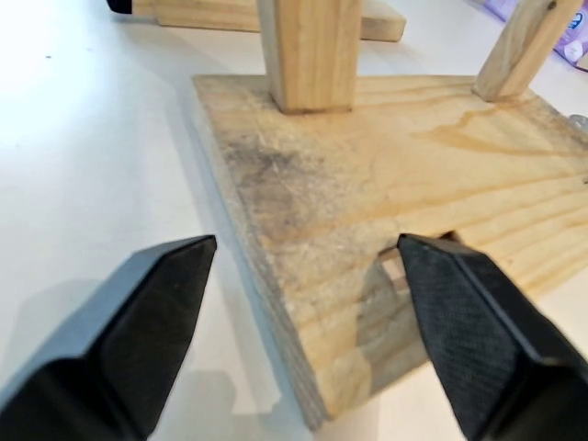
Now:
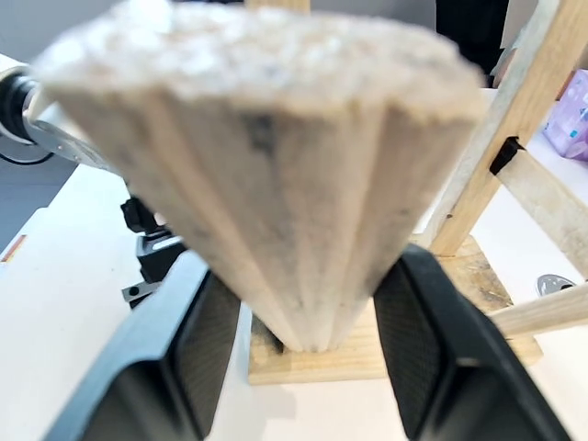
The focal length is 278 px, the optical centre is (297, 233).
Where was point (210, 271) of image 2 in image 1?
moved
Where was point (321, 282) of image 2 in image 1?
moved
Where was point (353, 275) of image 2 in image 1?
moved
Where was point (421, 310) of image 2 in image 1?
on the gripper
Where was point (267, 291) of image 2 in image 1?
moved
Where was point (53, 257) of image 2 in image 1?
out of view
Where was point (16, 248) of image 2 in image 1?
out of view
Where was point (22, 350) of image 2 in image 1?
out of view
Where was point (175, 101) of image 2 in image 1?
out of view
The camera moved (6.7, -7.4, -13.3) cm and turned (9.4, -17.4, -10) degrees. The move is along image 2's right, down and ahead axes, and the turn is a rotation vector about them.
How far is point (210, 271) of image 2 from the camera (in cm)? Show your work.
Same point in image 1: it moved, so can't triangulate
Depth ≈ 6.6 cm
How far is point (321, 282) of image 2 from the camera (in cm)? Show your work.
Same point in image 1: it moved, so can't triangulate
Depth ≈ 6.9 cm
